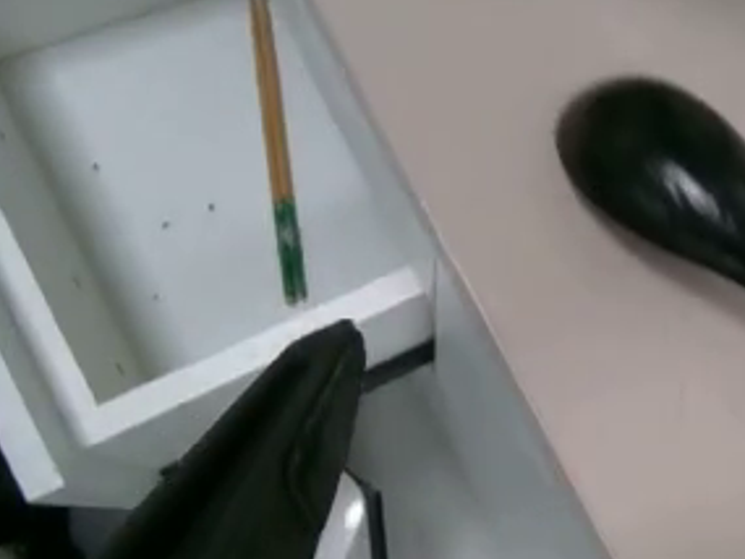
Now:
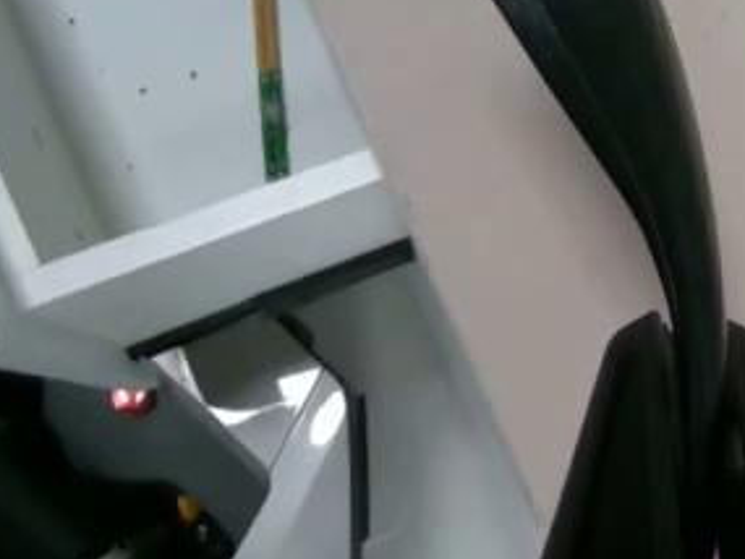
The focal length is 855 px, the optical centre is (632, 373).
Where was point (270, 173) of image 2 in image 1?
[289, 294]
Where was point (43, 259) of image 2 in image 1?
[99, 399]
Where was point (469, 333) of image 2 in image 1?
[573, 473]
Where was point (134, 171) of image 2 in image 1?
[160, 300]
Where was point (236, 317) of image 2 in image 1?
hidden
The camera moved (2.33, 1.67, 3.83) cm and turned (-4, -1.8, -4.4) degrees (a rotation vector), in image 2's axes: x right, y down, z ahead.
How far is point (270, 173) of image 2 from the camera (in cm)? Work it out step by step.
Match in image 1: (289, 294)
Lens distortion: small
Without the rotation = (289, 294) rotated by (4, 1.8, 4.4) degrees = (326, 210)
Parallax in x = 326 − 270 = 56 px
Pixels from centre = 326 − 632 = -306 px
Depth = (focal length × move right − pixels from centre × move ahead) / parallax = (855 × 2.33 − (-306) × 3.83) / 56 = (1992.15 − (-1171.98)) / 56 = 3164.13 / 56 = 56.5 cm
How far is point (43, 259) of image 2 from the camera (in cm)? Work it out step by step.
Match in image 1: (99, 399)
Lens distortion: small
Without the rotation = (99, 399) rotated by (4, 1.8, 4.4) degrees = (136, 300)
Parallax in x = 136 − 43 = 93 px
Pixels from centre = 136 − 632 = -496 px
Depth = (focal length × move right − pixels from centre × move ahead) / parallax = (855 × 2.33 − (-496) × 3.83) / 93 = (1992.15 − (-1899.68)) / 93 = 3891.83 / 93 = 41.8 cm
